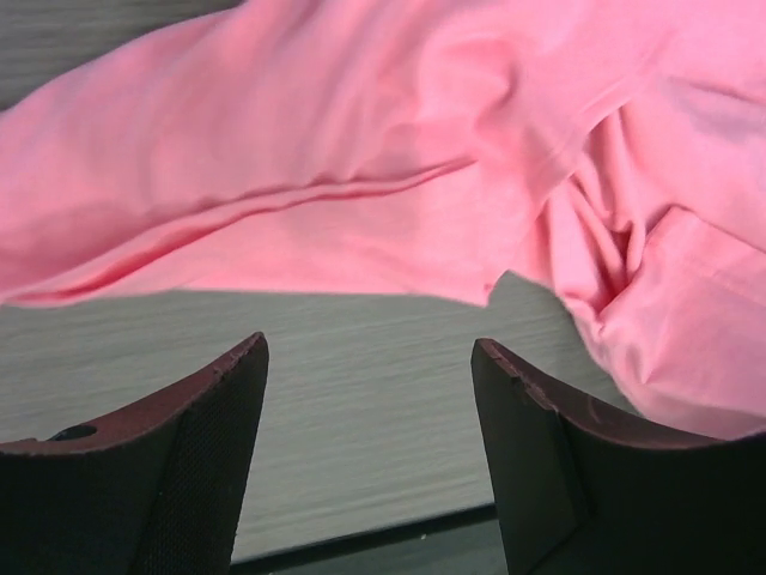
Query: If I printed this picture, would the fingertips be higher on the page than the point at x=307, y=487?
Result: yes
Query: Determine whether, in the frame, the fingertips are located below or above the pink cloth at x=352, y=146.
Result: below
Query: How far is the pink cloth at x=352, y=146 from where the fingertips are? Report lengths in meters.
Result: 0.094 m
